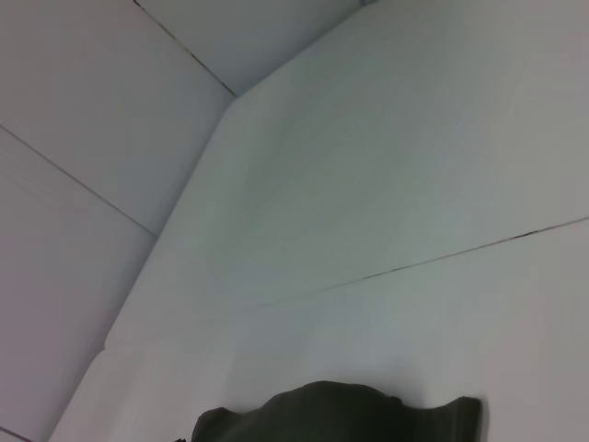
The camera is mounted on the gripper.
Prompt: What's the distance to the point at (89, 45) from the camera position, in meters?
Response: The point at (89, 45) sits about 1.037 m away.

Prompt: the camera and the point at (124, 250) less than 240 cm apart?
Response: Yes

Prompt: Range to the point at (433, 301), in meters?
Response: Looks like 0.414 m.

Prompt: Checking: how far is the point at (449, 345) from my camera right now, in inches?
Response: Estimated at 14.9 in.

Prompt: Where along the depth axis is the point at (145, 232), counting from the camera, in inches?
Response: Close to 41.1 in.

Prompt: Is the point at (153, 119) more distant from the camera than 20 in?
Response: Yes

